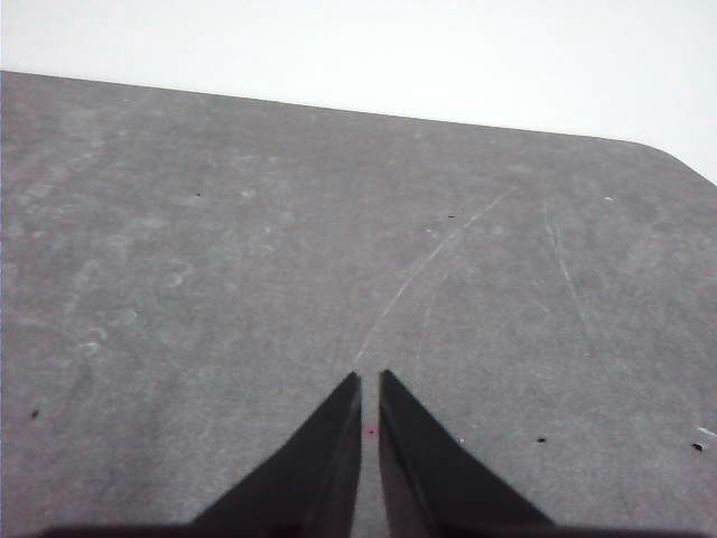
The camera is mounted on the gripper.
- For this image, determine the depth of the spot at pixel x=40, y=253.
[A] 33.6 centimetres
[B] 47.2 centimetres
- [A]
- For this image, determine the depth of the spot at pixel x=239, y=21.
[A] 146.8 centimetres
[B] 61.1 centimetres
[C] 94.7 centimetres
[D] 39.4 centimetres
- [B]
- For this image, determine the depth of the spot at pixel x=541, y=426.
[A] 7.4 centimetres
[B] 27.5 centimetres
[C] 14.2 centimetres
[D] 53.2 centimetres
- [B]
- For this image, determine the depth of the spot at pixel x=197, y=299.
[A] 15.7 centimetres
[B] 32.1 centimetres
[C] 7.7 centimetres
[D] 3.7 centimetres
- [B]
- For this image, determine the depth of the spot at pixel x=354, y=317.
[A] 32.9 centimetres
[B] 17.5 centimetres
[C] 61.7 centimetres
- [A]
- For this image, determine the depth of the spot at pixel x=443, y=141.
[A] 63.8 centimetres
[B] 34.0 centimetres
- [A]
- distance camera the spot at pixel x=595, y=173
[A] 124.1 centimetres
[B] 61.8 centimetres
- [B]
- Can you estimate how far the spot at pixel x=239, y=21 is from the spot at pixel x=541, y=426?
[A] 118.1 centimetres
[B] 56.6 centimetres
[C] 513.8 centimetres
[D] 246.3 centimetres
- [B]
